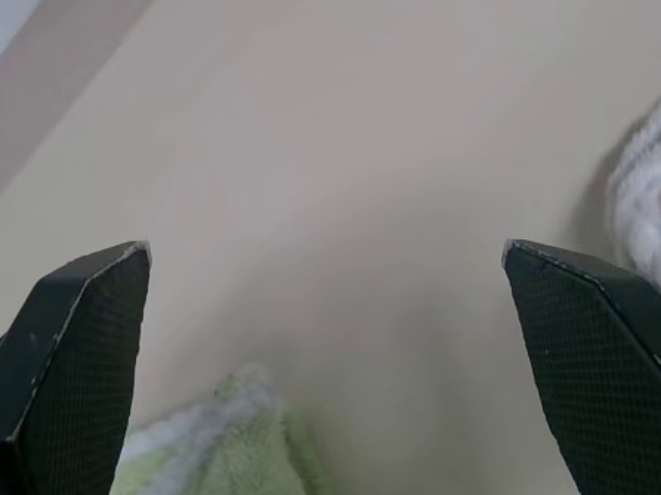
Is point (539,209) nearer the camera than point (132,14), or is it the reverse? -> point (539,209)
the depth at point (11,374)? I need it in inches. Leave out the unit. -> 2.3
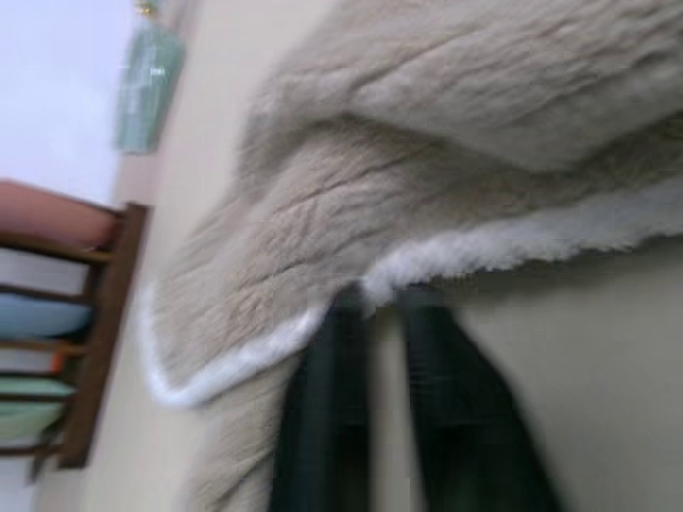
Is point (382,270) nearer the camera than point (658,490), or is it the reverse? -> point (658,490)
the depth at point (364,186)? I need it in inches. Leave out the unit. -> 3.4
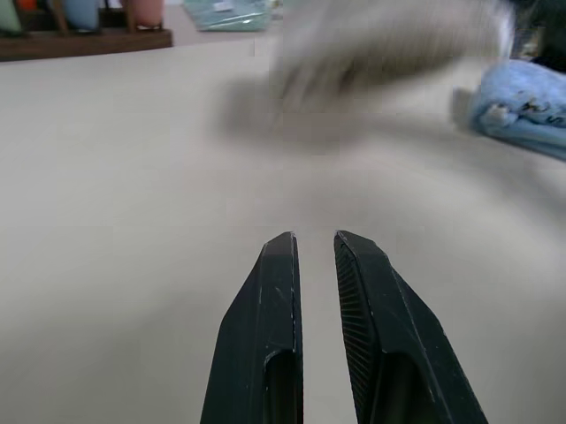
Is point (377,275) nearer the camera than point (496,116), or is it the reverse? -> point (377,275)
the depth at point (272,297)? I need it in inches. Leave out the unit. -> 2.7
